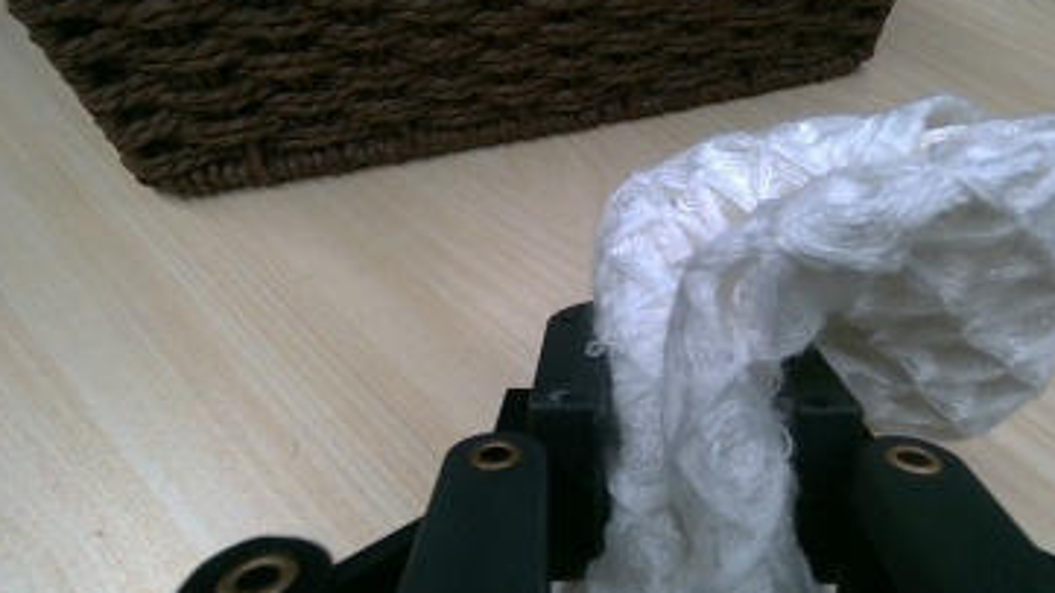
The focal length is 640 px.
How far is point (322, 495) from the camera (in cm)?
14.3
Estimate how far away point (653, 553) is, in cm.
7.7
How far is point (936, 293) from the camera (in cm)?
8.0
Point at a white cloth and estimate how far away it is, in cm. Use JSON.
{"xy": [898, 238], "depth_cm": 7.1}
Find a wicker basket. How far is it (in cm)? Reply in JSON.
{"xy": [261, 71], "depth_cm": 16.7}
